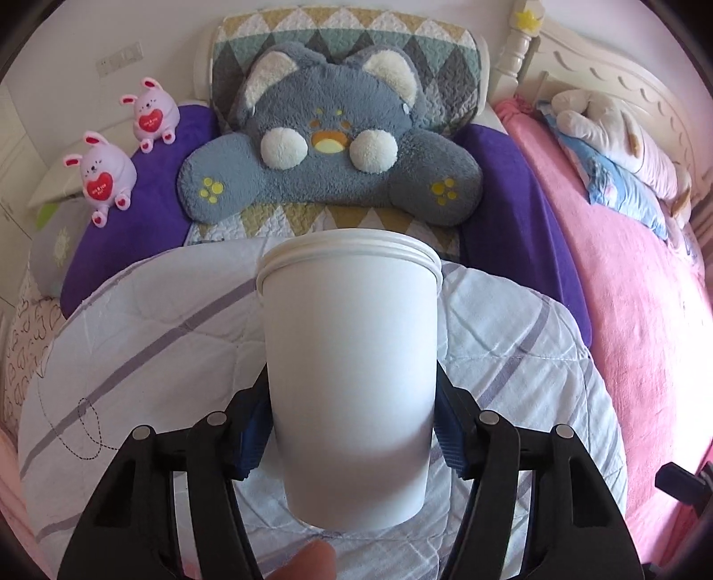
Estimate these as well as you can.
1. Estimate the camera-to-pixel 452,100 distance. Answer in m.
0.513m.
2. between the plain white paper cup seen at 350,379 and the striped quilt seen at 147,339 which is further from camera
The striped quilt.
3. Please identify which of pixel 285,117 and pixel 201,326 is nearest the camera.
Pixel 201,326.
